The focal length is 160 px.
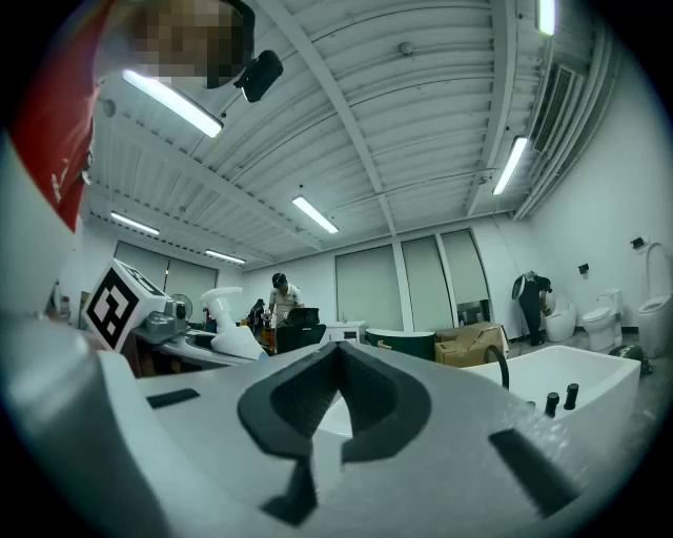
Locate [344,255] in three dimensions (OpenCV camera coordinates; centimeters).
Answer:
(17.9, -27.3, 433.0)

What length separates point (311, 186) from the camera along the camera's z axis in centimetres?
233.8

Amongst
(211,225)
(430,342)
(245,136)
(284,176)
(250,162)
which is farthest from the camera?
(211,225)

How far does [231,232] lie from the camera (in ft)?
11.41

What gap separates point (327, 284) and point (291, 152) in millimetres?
3188

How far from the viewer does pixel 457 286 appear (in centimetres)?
290.0

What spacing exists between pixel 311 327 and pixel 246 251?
152.73 inches

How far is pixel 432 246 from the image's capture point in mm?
3369

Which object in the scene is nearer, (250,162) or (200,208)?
(250,162)

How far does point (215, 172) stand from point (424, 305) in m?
4.50

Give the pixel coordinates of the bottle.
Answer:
[232, 326]

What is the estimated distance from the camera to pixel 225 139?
1347mm

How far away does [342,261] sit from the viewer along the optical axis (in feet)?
14.15

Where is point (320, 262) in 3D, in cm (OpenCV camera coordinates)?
(-50.7, -10.5, 452.9)

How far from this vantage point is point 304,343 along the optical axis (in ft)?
4.77

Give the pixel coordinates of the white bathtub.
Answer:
[589, 385]

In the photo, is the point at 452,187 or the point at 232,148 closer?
the point at 232,148

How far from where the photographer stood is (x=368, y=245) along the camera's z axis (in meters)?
4.03

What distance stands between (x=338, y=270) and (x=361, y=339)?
191.8 centimetres
